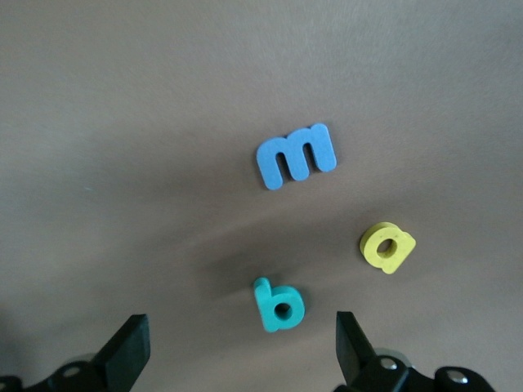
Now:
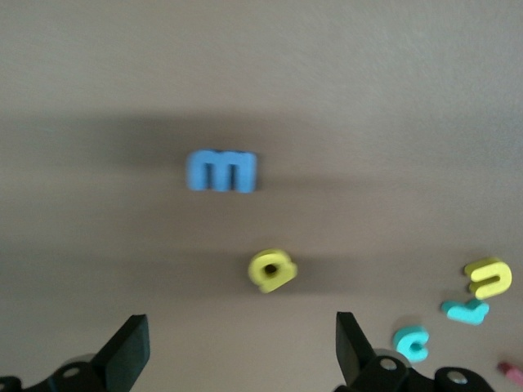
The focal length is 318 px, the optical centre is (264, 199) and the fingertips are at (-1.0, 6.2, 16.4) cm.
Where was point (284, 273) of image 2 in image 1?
[402, 246]
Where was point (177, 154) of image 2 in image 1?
[242, 158]
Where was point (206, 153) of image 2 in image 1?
[274, 143]
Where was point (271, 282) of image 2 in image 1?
[392, 259]
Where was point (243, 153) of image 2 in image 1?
[311, 127]
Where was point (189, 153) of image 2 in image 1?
[257, 149]
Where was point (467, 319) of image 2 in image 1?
out of view
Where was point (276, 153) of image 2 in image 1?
[345, 113]
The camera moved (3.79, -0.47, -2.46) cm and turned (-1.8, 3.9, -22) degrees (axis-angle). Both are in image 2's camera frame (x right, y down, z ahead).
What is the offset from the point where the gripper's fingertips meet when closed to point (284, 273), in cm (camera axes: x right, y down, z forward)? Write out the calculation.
Match in image 1: (402, 246)
Lens distortion: small
Without the rotation = (402, 246) rotated by (1.8, -3.9, 22) degrees = (352, 278)
Parallax in x = 352 - 284 = 68 px
Pixels from centre = 352 - 264 = 88 px
Depth = (focal length * move right - pixels from centre * move ahead) / parallax = (318 * 3.79 - 88 * (-2.46)) / 68 = (1205.22 - (-216.48)) / 68 = 1421.7 / 68 = 20.9 cm
Right of the camera = (x - centre x) * depth / focal length = (284 - 264) * 20.9 / 318 = 1.3 cm
Down from the camera = (y - centre y) * depth / focal length = (273 - 199) * 20.9 / 318 = 4.9 cm
From the fingertips = (right, down, depth) - fingertips = (1.3, 4.9, 20.9) - (-1.0, 6.2, 16.4) = (2.3, -1.3, 4.5) cm
Between the fingers? no
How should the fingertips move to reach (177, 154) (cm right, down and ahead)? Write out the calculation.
Match in image 1: (242, 158)
Lens distortion: small
Without the rotation = (242, 158) rotated by (1.8, -3.9, 22) degrees = (240, 138)
Parallax in x = 240 - 177 = 63 px
Pixels from centre = 240 - 264 = -24 px
Depth = (focal length * move right - pixels from centre * move ahead) / parallax = (318 * 3.79 - (-24) * (-2.46)) / 63 = (1205.22 - 59.04) / 63 = 1146.18 / 63 = 18.2 cm
Right of the camera = (x - centre x) * depth / focal length = (177 - 264) * 18.2 / 318 = -5.0 cm
Down from the camera = (y - centre y) * depth / focal length = (154 - 199) * 18.2 / 318 = -2.6 cm
From the fingertips = (right, down, depth) - fingertips = (-5.0, -2.6, 18.2) - (-1.0, 6.2, 16.4) = (-4.0, -8.8, 1.8) cm
Between the fingers? no
